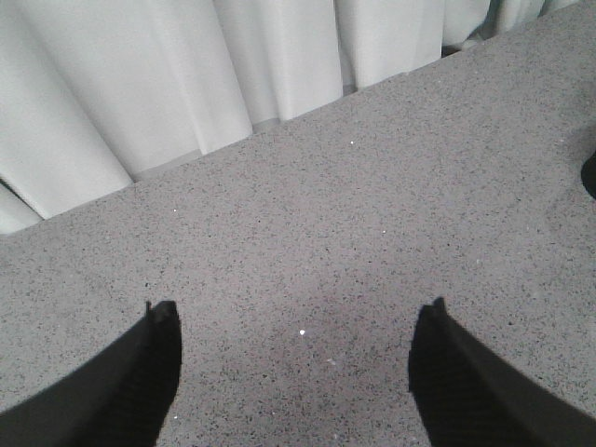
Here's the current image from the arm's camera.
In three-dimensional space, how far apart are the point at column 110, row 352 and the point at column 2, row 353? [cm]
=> 44.7 cm
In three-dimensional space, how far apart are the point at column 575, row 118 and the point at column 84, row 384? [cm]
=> 62.7 cm
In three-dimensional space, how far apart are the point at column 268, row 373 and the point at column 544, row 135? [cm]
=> 41.9 cm
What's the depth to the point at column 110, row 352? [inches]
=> 3.4 in
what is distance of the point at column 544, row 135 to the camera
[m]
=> 0.551 m
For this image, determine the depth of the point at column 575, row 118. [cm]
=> 56.2 cm
